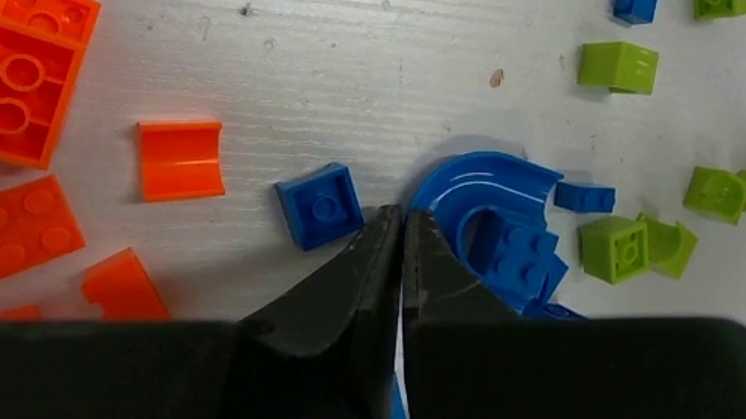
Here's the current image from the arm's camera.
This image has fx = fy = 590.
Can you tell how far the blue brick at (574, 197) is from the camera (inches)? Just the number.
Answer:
7
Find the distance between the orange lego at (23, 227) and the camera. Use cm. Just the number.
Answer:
11
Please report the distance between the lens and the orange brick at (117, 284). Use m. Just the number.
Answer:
0.12
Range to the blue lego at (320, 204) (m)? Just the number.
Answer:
0.14
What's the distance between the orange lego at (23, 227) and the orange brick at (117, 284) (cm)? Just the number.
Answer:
2
